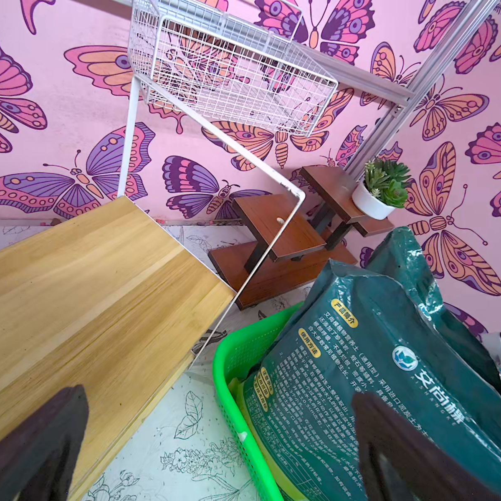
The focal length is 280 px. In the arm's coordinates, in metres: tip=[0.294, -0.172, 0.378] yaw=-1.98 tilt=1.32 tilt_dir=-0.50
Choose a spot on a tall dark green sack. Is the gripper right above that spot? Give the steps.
Tall dark green sack: pixel (364, 338)
Going straight down, the gripper lands at: (141, 493)
Offset right in the image ≈ 0.174 m
Offset up in the image ≈ 0.105 m
Image right, in the arm's axes = (cos(yaw), sin(yaw)) = (cos(-1.98), sin(-1.98)) = (-0.398, -0.917)
Image up, in the arm's axes = (-sin(yaw), cos(yaw)) = (0.917, -0.398)
Move = offset right × image right + offset up × image up = 0.174 × (-0.398, -0.917) + 0.105 × (0.917, -0.398) = (0.027, -0.201) m
Target = tip + move = (0.294, -0.172) + (0.027, -0.201) = (0.321, -0.373) m
Distance to move = √(0.027² + (-0.201)²) = 0.203 m
Lined up (within 0.02 m)? 0.203 ≥ 0.02, so no
